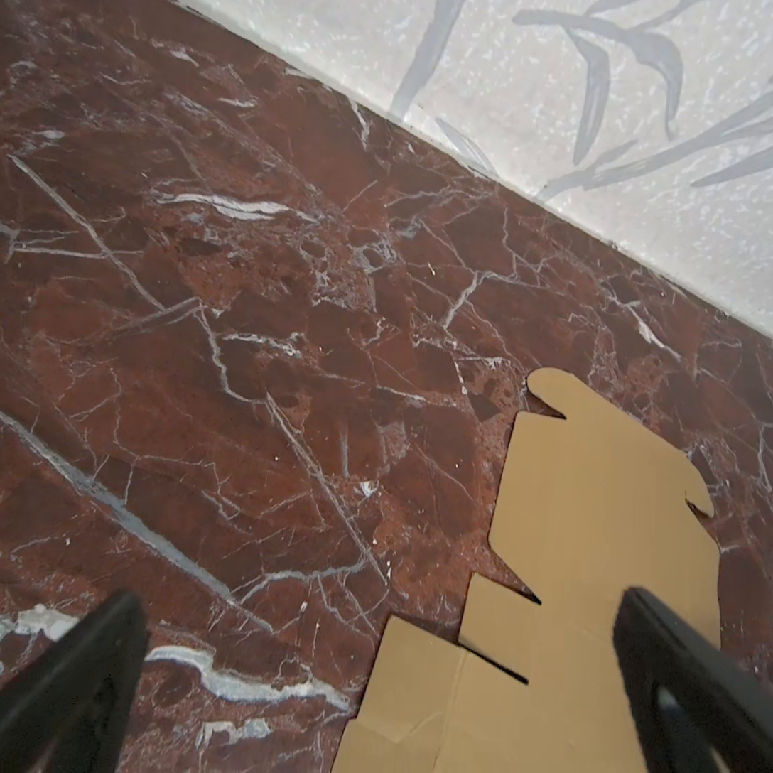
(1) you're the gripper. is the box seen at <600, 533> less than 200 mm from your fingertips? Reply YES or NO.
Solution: NO.
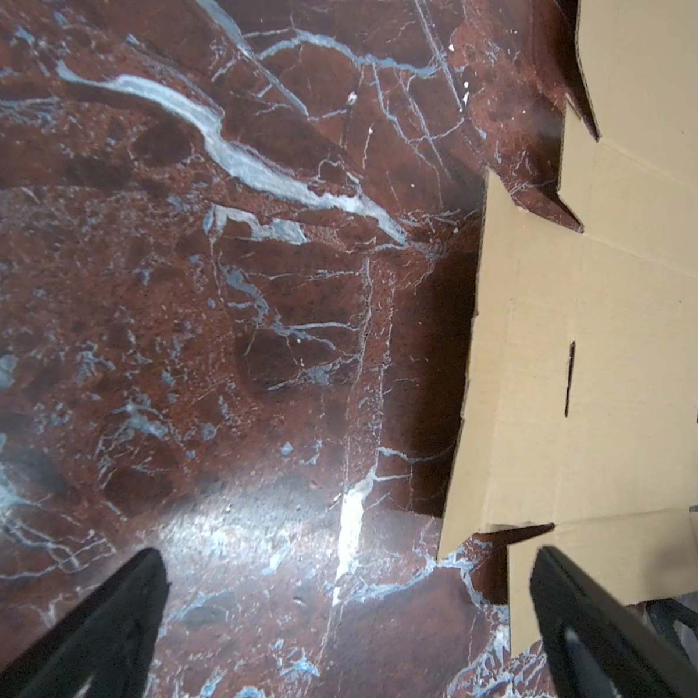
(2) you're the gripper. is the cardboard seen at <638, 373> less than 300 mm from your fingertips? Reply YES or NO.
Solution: YES.
